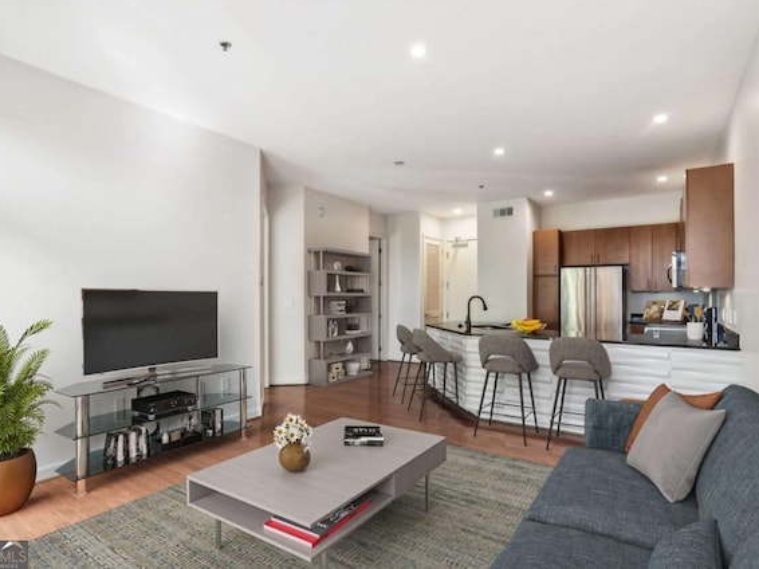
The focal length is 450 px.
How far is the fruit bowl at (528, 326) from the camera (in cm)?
475.4
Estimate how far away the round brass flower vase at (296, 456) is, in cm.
221.9
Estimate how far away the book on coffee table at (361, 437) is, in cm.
268.4
